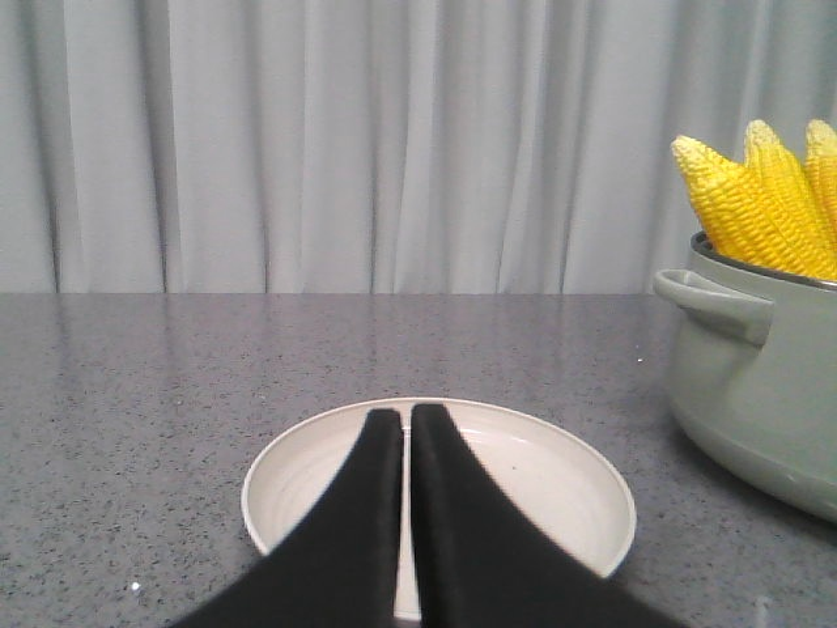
Is the cream plate at [549, 486] left or right of the gripper, and by how much?

3 in right

From the camera, how far is the cream plate at [549, 486]?

14 in

